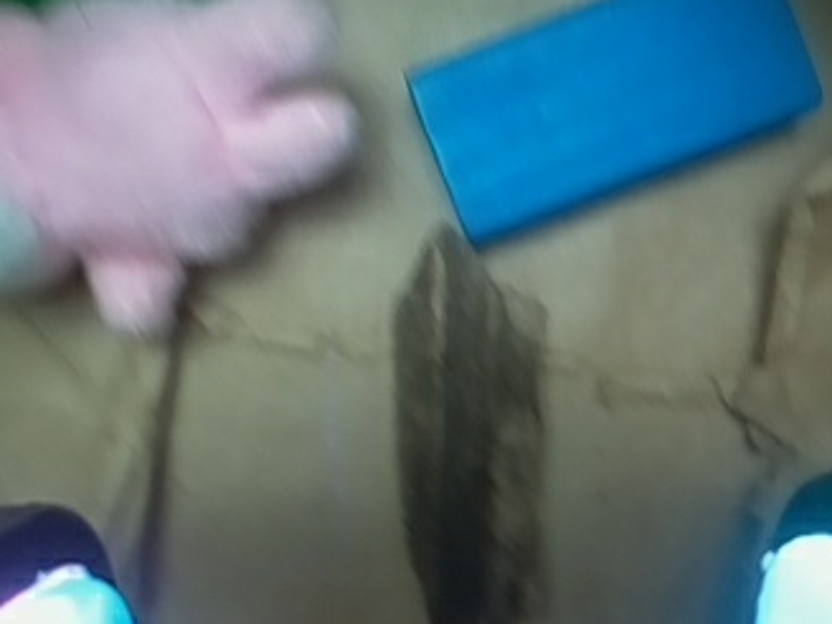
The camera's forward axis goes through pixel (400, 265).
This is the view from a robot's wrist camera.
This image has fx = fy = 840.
Q: in camera coordinates (x right, y down, z forward), what is the position of the pink plush rabbit? use cm.
A: [-4.0, -1.8, 11.5]
